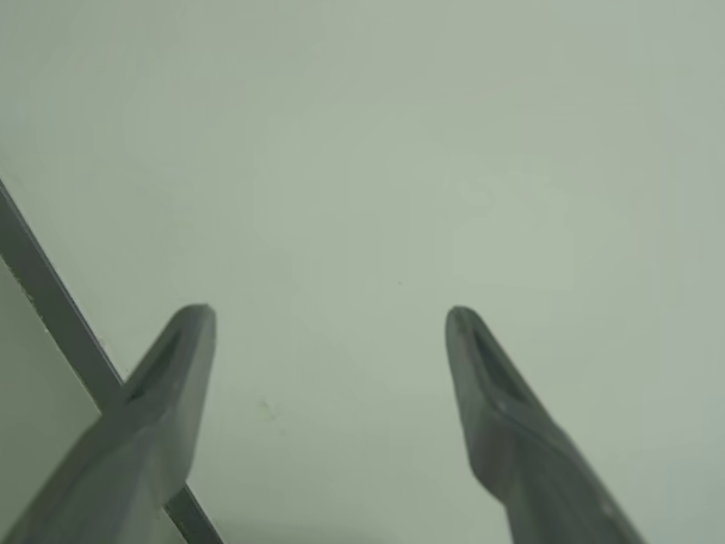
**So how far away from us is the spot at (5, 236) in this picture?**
Around 63.5 centimeters.

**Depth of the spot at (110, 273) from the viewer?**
Around 64.8 centimeters.

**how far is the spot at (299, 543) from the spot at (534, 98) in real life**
Around 63.5 centimeters.

